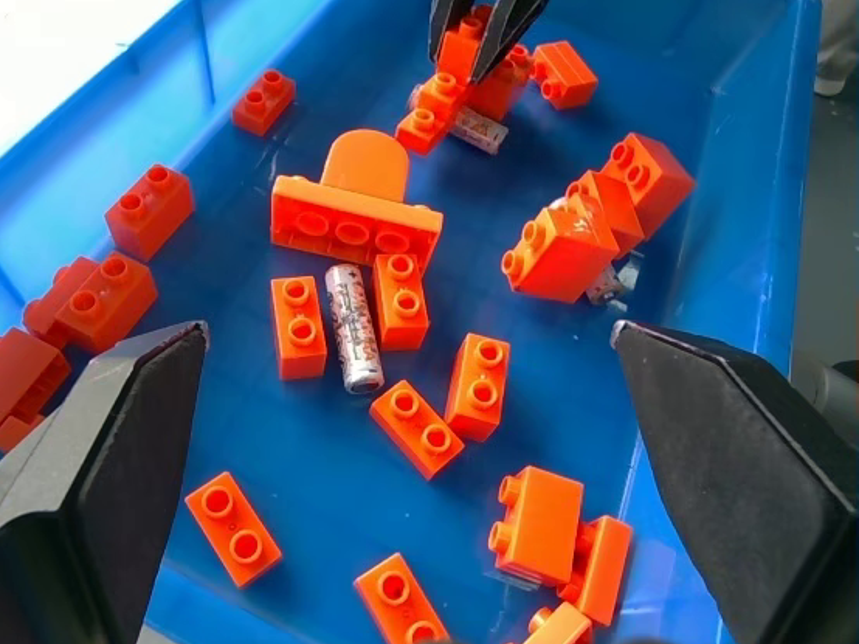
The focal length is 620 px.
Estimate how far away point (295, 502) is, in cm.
18.3
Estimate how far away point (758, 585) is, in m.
0.068
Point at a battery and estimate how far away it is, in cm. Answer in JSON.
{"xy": [343, 280], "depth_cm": 21.1}
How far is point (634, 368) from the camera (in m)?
0.094
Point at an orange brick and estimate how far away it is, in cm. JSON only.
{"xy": [247, 550], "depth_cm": 16.6}
